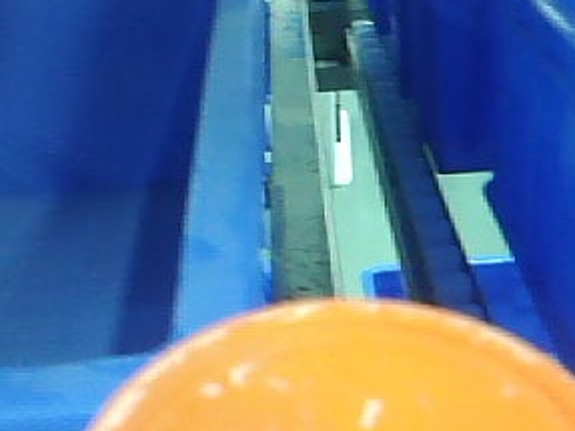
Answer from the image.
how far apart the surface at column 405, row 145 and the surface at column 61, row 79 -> It's about 24.1 centimetres.
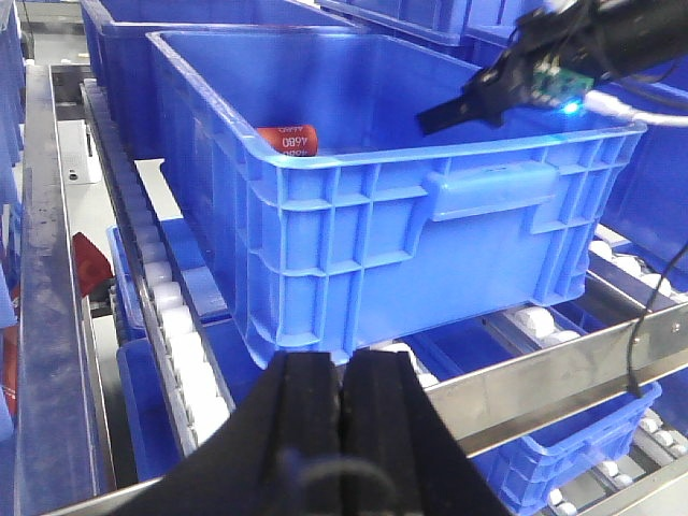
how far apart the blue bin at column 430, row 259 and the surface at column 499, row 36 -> It's about 48.9 centimetres.
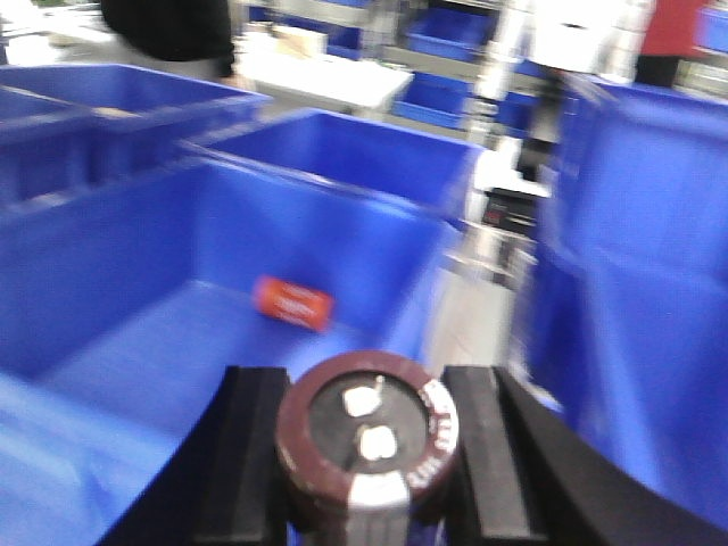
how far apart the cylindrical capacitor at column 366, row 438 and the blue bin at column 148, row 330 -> It's about 53.3 centimetres.
